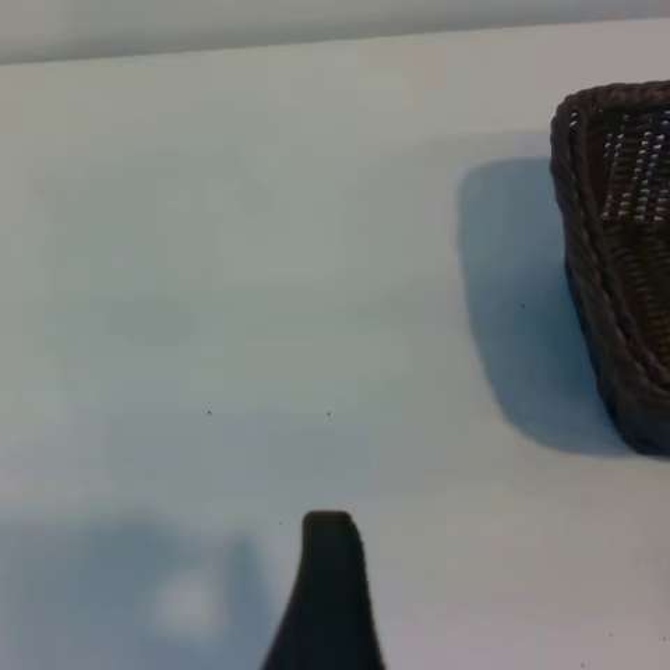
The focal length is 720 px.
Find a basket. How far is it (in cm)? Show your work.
Location: (609, 129)
Opposite edges: (610, 85), (610, 415)
Span in pixels = 415 - 85 = 330 px
Actual span ≈ 17.0 cm
Distance = focal length × actual span / span in pixels = 720 × 17.0 / 330 = 37.1 cm
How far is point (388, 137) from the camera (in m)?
0.471
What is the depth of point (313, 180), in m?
0.452
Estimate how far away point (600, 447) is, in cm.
34.5
